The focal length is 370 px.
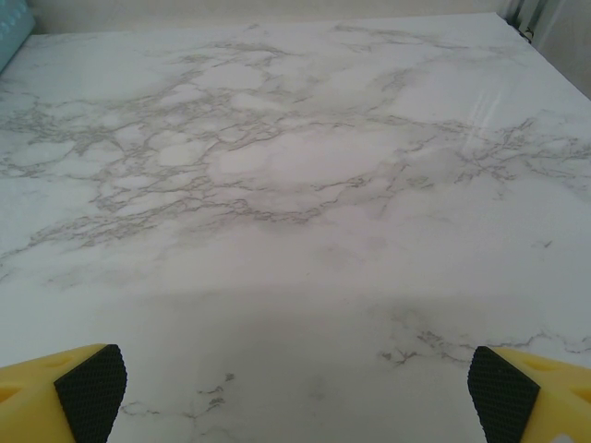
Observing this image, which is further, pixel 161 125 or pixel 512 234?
pixel 161 125

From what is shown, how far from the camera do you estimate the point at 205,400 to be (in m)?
0.144

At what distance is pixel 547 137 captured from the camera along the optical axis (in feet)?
0.806

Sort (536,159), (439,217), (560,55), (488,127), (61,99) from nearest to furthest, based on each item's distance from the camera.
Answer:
1. (439,217)
2. (536,159)
3. (488,127)
4. (61,99)
5. (560,55)

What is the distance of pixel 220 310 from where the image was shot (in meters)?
0.168

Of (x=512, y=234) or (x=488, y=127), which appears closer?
(x=512, y=234)

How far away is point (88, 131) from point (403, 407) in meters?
0.258

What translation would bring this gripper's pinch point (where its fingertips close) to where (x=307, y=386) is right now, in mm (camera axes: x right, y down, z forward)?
(4, 30, 54)

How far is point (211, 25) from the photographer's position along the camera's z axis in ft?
1.204

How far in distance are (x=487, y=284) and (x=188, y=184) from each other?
0.172m

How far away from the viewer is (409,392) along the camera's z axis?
14.5 centimetres

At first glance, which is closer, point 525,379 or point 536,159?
point 525,379

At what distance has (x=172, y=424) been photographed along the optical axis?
5.45 inches

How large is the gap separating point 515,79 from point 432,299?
0.227 metres

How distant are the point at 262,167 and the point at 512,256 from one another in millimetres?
148

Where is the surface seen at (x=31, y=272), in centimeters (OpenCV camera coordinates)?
(-13.3, 2.4, 18.2)

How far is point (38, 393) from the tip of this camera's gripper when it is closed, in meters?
0.055

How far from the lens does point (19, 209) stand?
0.209 m

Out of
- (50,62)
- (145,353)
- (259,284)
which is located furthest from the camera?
(50,62)

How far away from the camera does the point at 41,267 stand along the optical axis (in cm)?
18.4

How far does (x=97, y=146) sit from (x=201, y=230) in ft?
0.359

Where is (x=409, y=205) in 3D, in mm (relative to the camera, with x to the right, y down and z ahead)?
(65, -11, 208)

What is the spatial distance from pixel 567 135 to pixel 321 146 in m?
0.169

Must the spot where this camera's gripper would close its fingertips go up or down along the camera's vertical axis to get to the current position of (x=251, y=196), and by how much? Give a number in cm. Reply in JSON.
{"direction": "up", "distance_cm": 5.2}

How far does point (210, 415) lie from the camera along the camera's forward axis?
14.0 cm

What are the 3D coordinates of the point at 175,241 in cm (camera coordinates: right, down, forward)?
(-6.4, 0.9, 19.3)

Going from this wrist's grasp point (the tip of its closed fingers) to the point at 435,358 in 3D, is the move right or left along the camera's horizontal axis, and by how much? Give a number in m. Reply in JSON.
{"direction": "right", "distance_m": 0.059}
